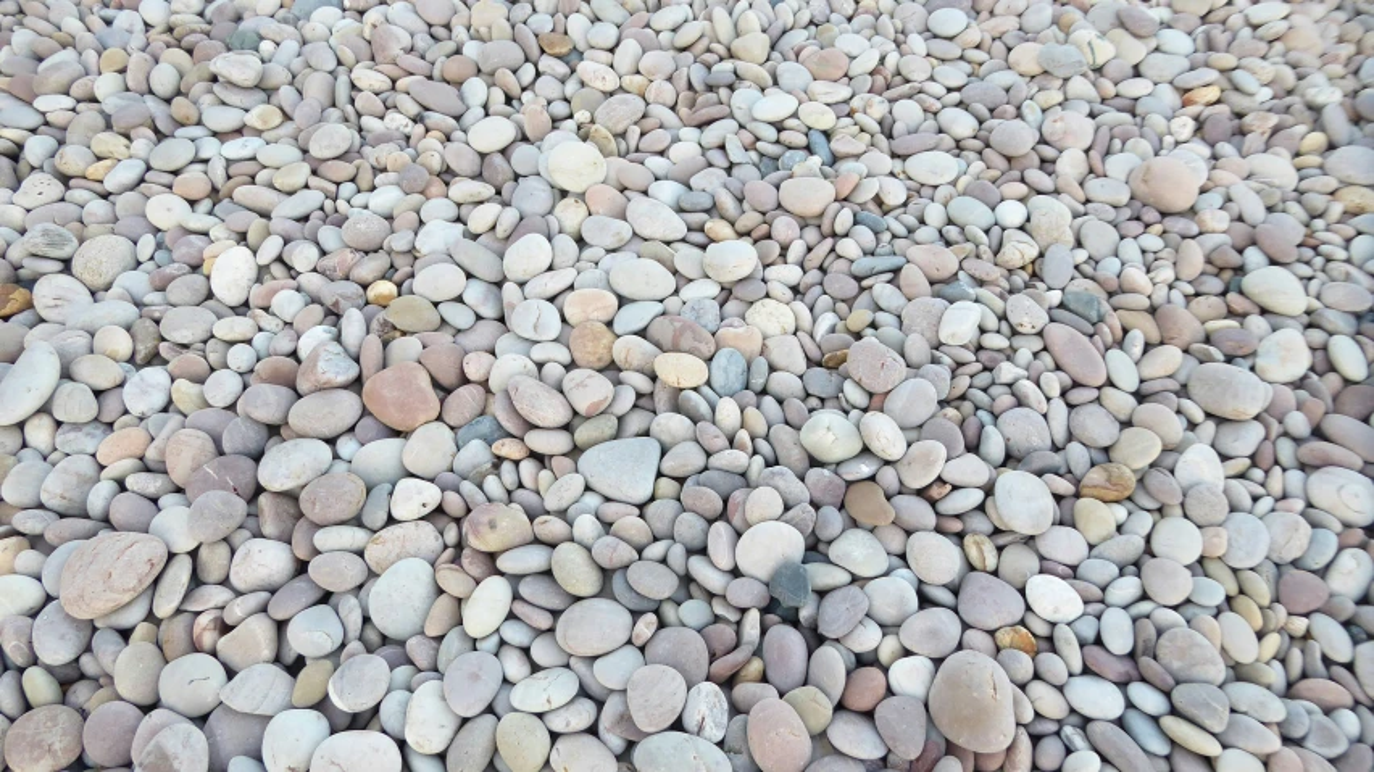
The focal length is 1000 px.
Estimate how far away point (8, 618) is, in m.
0.742
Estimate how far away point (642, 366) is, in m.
0.868
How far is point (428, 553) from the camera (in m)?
0.776
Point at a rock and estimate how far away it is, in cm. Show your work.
Location: (110, 572)
Edges: (62, 601), (162, 542)
Size in the image = √((162 - 62)² + (601 - 542)²) = 116 px
Physical size ≈ 8.5 cm
Depth = focal length · physical size / size in the image = 1000 · 8.5 / 116 = 73.3 cm
